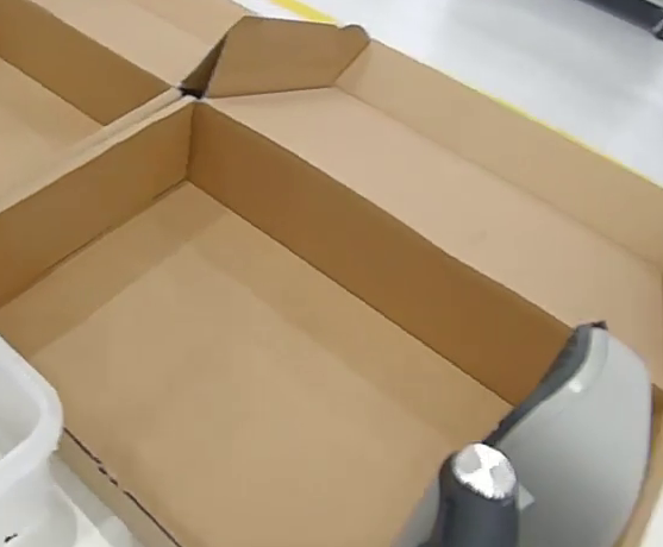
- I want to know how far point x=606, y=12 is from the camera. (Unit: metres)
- 2.531 m
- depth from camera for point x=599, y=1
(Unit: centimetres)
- 260.0 cm
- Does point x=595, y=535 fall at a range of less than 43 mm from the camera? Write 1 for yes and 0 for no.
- 0
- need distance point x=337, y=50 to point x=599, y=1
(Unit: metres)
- 2.513 m
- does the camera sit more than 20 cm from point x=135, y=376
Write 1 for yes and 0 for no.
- 1
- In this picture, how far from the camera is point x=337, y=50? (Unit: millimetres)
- 517 mm
